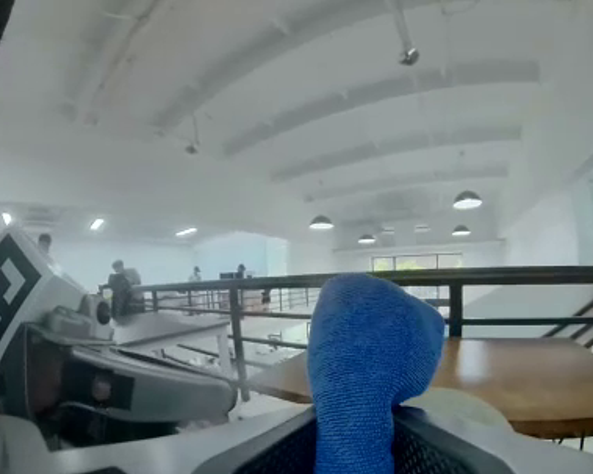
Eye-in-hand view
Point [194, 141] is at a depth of 406.5 cm.
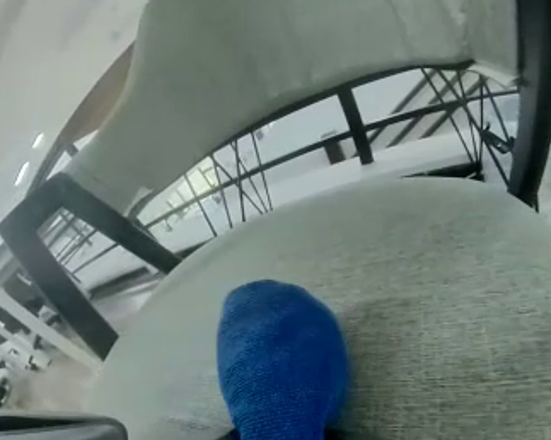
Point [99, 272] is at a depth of 206.2 cm.
